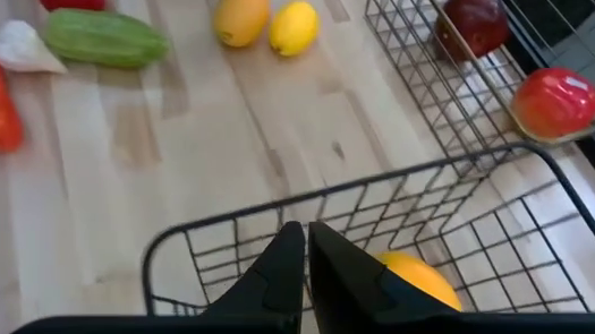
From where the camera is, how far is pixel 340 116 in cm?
40.4

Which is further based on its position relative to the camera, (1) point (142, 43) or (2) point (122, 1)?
(2) point (122, 1)

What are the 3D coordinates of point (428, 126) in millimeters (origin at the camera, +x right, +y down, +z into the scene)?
(144, -45, 417)

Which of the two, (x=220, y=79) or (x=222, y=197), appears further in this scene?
(x=220, y=79)

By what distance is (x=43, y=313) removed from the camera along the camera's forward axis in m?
0.276

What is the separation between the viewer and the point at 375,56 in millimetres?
450

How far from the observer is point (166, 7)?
43.2 centimetres

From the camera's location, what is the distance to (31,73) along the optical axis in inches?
14.38

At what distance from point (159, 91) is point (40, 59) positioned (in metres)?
0.114

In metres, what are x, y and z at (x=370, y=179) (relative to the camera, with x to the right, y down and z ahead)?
(0.046, 0.008, 0.238)

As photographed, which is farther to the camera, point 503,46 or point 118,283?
point 503,46

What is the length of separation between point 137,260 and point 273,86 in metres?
0.224

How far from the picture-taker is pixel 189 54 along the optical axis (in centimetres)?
40.7

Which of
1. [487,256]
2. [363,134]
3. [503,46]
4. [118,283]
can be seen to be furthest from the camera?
[503,46]

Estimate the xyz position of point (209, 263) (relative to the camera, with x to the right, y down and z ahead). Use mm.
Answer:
(-77, 84, 315)

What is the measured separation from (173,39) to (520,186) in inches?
16.17

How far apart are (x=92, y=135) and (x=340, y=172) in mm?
245

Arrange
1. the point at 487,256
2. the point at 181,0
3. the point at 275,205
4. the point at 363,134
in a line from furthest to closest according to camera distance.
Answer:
1. the point at 181,0
2. the point at 363,134
3. the point at 487,256
4. the point at 275,205

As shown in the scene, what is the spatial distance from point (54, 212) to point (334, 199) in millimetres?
253

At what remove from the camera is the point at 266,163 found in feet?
1.200

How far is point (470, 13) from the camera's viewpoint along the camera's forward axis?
412mm

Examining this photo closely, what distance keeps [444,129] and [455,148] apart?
0.98 inches

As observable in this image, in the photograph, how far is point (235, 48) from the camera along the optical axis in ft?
1.383
